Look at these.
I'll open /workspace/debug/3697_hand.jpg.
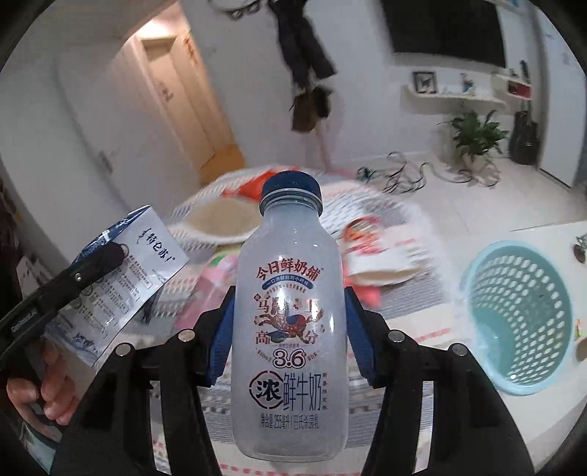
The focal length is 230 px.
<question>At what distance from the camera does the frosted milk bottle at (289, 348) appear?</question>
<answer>77mm</answer>
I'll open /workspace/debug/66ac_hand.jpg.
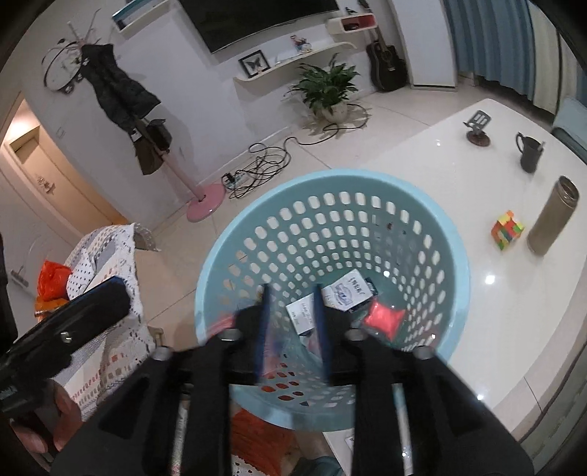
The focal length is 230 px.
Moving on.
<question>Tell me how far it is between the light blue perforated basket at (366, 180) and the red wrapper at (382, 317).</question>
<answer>205mm</answer>
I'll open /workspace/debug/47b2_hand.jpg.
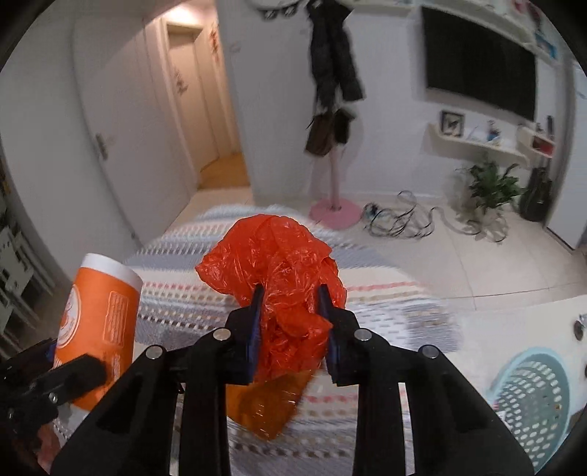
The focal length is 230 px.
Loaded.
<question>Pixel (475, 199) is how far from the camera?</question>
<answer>1260mm</answer>
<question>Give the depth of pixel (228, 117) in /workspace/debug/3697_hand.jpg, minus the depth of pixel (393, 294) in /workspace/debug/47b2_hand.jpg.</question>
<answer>1381mm</answer>
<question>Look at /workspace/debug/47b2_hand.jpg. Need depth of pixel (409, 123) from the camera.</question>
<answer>1263mm</answer>
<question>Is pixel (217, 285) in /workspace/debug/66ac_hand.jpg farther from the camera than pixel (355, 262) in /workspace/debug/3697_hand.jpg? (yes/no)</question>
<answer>yes</answer>
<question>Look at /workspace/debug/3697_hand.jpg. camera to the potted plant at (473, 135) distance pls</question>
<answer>1078mm</answer>
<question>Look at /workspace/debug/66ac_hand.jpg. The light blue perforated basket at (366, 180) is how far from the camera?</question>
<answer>241mm</answer>
